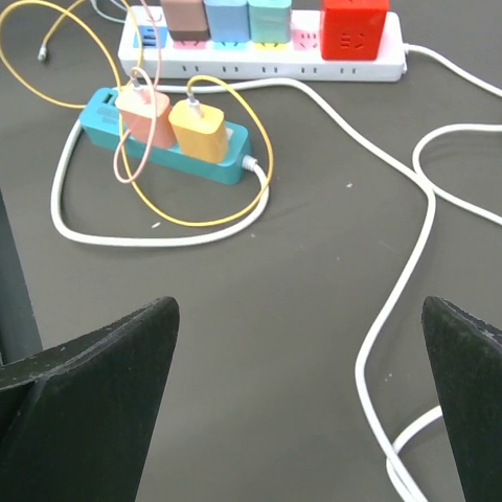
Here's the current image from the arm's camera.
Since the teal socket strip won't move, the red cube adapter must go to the left in the image to meet it.
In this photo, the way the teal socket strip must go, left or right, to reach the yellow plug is right.
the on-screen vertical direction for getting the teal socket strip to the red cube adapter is up
